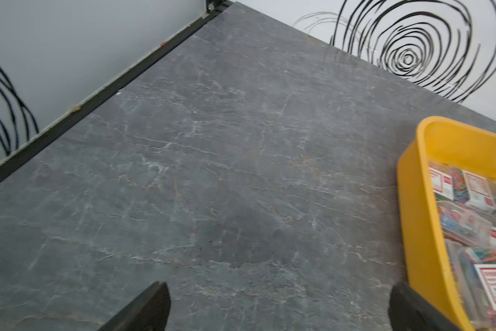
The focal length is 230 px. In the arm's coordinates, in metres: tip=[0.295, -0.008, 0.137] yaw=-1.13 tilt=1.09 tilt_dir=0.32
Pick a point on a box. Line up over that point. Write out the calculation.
Box: pixel (413, 200)
Where the gripper would land: (246, 311)
Gap right in the picture ≈ 0.171 m
Gap up in the picture ≈ 0.096 m
Picture right, in the arm's axes = (cos(yaw), sin(yaw)) = (cos(-1.13), sin(-1.13)) = (0.427, -0.904)
Picture up, in the arm's axes = (-sin(yaw), cos(yaw)) = (0.904, 0.427)
Move = gap right × picture right + gap up × picture up = 0.171 × (0.427, -0.904) + 0.096 × (0.904, 0.427) = (0.160, -0.114) m
New position = tip + move = (0.295, -0.008) + (0.160, -0.114) = (0.455, -0.122) m
Distance to move = √(0.160² + (-0.114)²) = 0.196 m
Lined up to begin with (within 0.02 m)? 0.196 ≥ 0.02, so no
